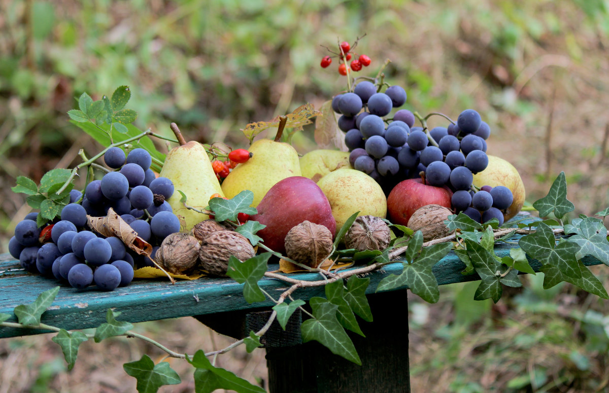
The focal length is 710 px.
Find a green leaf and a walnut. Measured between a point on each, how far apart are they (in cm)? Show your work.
Green leaf: pixel (328, 330), depth ≈ 51.5 cm
Walnut: pixel (223, 250), depth ≈ 55.9 cm
Offset in the image plane ≈ 9.8 cm
Depth offset = 55.9 - 51.5 = 4.4 cm
Straight-line distance = sqrt(offset in the image plane^2 + depth offset^2) = sqrt(9.8^2 + 4.4^2) = 10.7 cm
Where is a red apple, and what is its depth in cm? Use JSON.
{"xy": [292, 210], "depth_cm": 61.0}
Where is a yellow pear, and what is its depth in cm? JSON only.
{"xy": [191, 180], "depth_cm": 66.5}
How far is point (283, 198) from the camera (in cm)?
62.0
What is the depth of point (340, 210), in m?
0.66
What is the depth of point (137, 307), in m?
0.52
